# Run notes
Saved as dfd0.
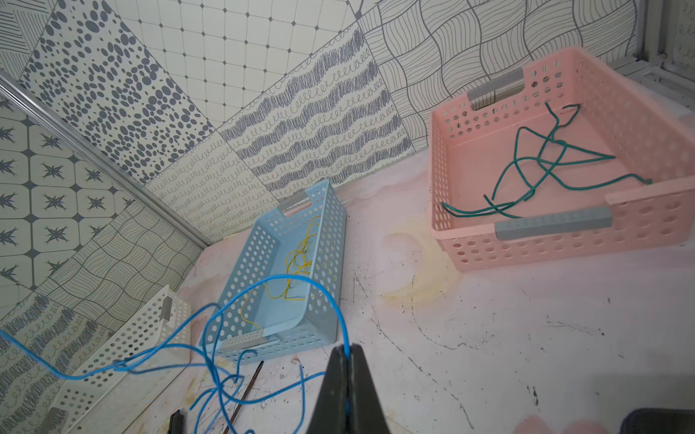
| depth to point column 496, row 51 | 0.454 m |
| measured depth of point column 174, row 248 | 0.858 m |
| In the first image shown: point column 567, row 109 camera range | 0.399 m |
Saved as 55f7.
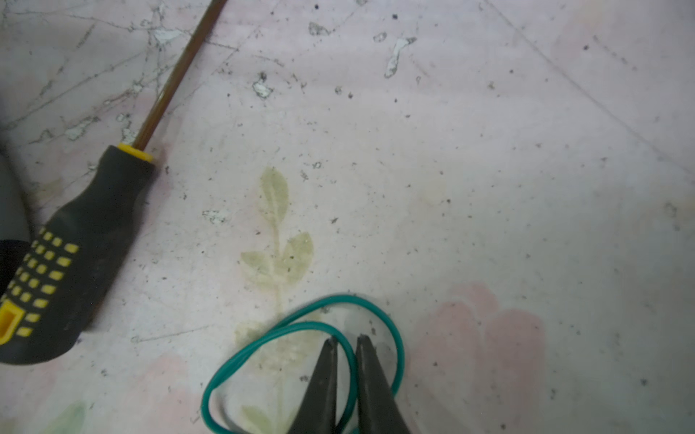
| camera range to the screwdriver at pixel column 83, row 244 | 0.100 m |
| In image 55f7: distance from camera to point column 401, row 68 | 0.112 m |
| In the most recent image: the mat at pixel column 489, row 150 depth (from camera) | 0.104 m |
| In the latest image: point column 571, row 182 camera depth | 0.099 m |
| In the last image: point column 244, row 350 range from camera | 0.109 m |
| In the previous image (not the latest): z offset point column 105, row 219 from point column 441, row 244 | 0.426 m |
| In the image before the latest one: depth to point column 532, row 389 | 0.219 m |
